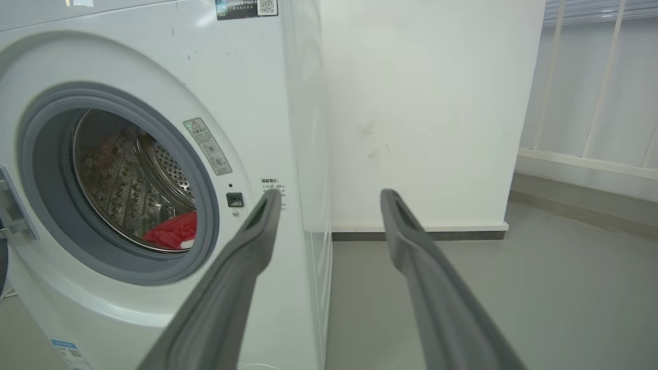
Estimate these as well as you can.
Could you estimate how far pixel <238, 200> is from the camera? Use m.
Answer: Approximately 0.367 metres
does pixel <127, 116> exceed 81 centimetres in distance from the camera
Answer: No
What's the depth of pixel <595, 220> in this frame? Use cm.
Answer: Approximately 104.2 centimetres
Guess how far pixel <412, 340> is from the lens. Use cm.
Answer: Approximately 63.1 centimetres
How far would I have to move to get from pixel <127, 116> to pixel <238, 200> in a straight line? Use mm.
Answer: Approximately 181 millimetres
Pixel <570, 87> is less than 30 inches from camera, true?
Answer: No
